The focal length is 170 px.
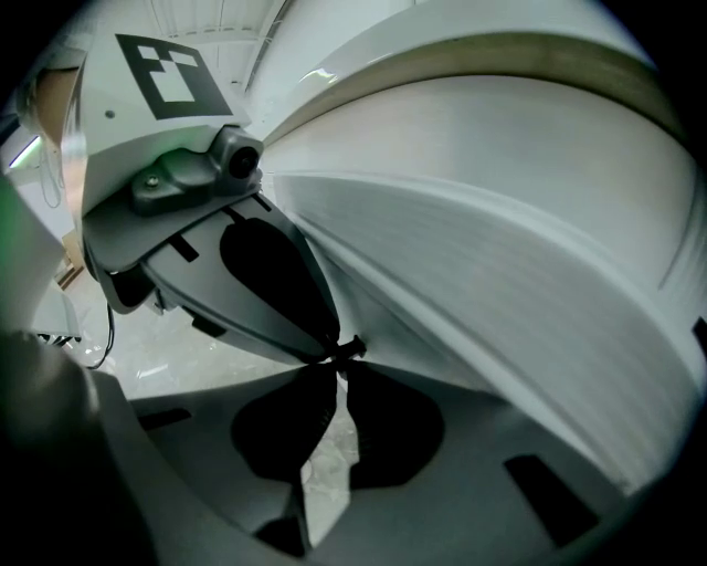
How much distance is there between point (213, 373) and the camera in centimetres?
58.8

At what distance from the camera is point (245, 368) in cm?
62.2
